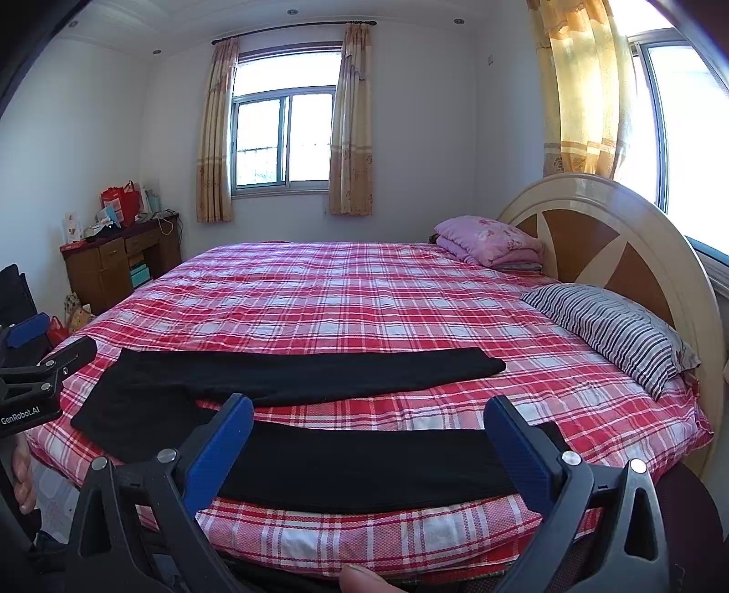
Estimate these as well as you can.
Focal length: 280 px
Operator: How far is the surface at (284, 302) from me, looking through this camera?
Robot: It's roughly 82.3 centimeters from the lens.
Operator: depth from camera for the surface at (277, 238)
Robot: About 243.8 centimeters from the camera.
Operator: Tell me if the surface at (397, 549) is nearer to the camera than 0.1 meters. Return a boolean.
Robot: false
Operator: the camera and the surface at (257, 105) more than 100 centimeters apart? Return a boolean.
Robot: true
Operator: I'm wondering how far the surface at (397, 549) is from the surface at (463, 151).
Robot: Roughly 271.3 centimeters in a straight line.
